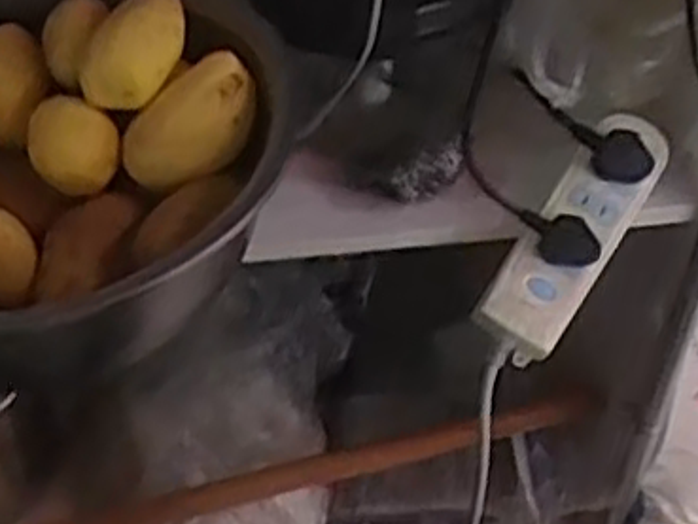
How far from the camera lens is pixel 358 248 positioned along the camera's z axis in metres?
0.814

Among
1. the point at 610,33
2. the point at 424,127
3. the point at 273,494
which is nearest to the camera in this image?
the point at 610,33

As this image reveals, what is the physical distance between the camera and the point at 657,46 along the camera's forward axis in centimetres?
75.8

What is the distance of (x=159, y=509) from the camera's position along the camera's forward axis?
3.709 ft

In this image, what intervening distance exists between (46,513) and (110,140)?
1.874 ft

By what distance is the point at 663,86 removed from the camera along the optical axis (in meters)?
0.776

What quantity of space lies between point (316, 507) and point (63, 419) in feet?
0.912

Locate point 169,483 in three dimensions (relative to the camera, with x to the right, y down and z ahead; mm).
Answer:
(-184, 227, 1129)

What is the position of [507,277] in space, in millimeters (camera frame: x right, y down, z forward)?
(104, 10, 758)

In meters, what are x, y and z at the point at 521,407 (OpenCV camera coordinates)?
(0.161, 0.138, 1.082)

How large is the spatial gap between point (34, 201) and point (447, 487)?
0.544 meters

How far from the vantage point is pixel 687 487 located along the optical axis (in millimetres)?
1075

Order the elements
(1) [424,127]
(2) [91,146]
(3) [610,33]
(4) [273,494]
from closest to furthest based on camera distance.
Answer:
1. (2) [91,146]
2. (3) [610,33]
3. (1) [424,127]
4. (4) [273,494]

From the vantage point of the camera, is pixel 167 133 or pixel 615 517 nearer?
pixel 167 133

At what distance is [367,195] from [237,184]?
126mm

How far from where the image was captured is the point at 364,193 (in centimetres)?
81.4

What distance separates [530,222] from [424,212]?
0.077 meters

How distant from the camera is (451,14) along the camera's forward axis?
74.0cm

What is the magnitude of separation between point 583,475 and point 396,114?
0.477 metres

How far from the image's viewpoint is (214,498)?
1093 mm

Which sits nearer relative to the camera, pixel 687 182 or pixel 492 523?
pixel 687 182

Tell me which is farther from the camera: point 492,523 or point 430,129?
point 492,523

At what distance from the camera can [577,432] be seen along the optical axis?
44.18 inches
